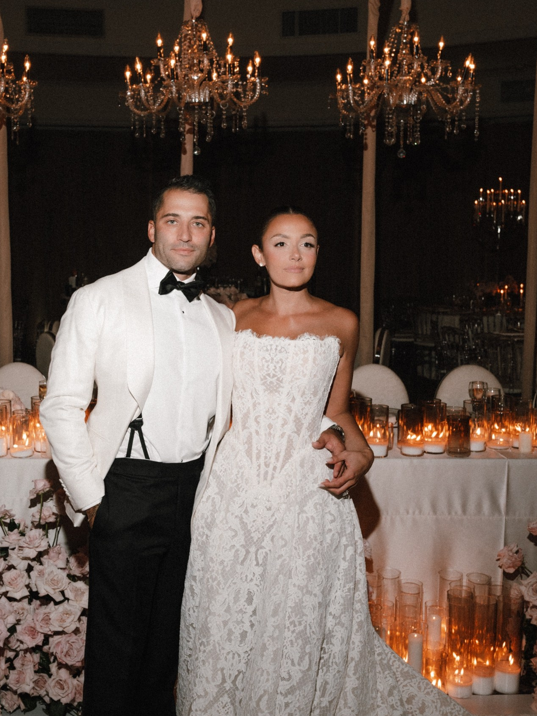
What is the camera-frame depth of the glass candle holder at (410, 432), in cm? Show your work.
Edges: (410, 403), (410, 455)
Real size across the view ~ 21.7 cm
Size in the image = 455 - 403 = 52 px
Focal length ~ 990 px
Depth = focal length * real size / size in the image = 990 * 21.7 / 52 = 413.1 cm
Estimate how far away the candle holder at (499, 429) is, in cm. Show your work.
Edges: (500, 404), (500, 447)
Real size across the view ~ 17.9 cm
Size in the image = 447 - 404 = 43 px
Depth = focal length * real size / size in the image = 990 * 17.9 / 43 = 412.1 cm
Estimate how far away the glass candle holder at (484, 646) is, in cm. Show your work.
Edges: (485, 585), (482, 695)
Real size across the view ~ 40.5 cm
Size in the image = sqrt((485 - 482)**2 + (695 - 585)**2) = 110 px
Depth = focal length * real size / size in the image = 990 * 40.5 / 110 = 364.5 cm
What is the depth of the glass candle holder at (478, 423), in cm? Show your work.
Edges: (479, 400), (478, 452)
Real size across the view ~ 21.4 cm
Size in the image = sqrt((479 - 478)**2 + (452 - 400)**2) = 52 px
Depth = focal length * real size / size in the image = 990 * 21.4 / 52 = 407.4 cm
